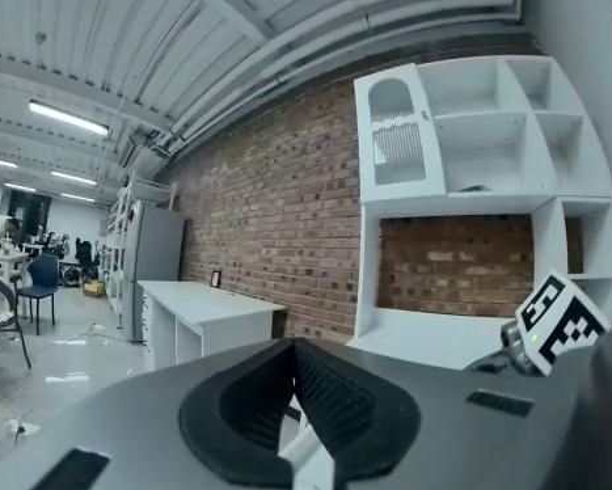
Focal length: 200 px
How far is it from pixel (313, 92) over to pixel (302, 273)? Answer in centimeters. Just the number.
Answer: 142.7
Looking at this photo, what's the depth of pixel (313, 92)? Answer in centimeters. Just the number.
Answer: 137.2
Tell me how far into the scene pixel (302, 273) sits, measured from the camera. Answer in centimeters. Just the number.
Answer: 122.6
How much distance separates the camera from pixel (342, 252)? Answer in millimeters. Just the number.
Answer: 1101
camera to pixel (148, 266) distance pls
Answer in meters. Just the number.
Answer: 1.685
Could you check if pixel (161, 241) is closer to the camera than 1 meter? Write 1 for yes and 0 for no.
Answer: 0
